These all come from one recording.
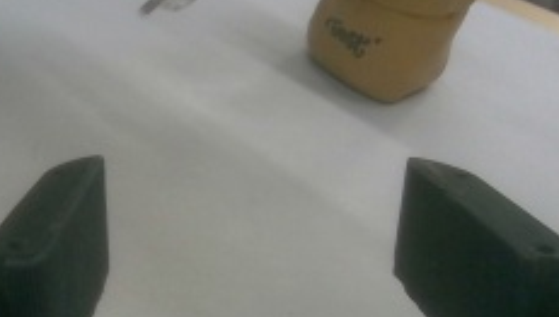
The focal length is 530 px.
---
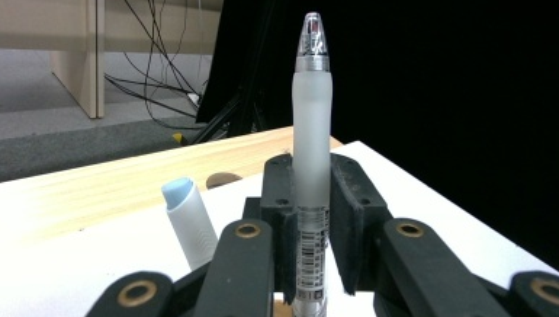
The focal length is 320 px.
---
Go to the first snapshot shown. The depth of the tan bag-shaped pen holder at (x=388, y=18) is 28.9 cm.
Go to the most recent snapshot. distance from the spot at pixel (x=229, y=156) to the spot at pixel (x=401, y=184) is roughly 24.0 cm
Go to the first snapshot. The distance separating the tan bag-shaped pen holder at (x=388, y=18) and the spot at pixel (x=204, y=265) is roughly 16.5 cm.
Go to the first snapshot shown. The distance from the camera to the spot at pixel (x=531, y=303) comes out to 7.4 cm.
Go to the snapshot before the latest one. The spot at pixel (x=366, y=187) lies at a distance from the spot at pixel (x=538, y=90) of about 17.2 cm.
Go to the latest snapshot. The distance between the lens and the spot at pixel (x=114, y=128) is 148.1 cm.
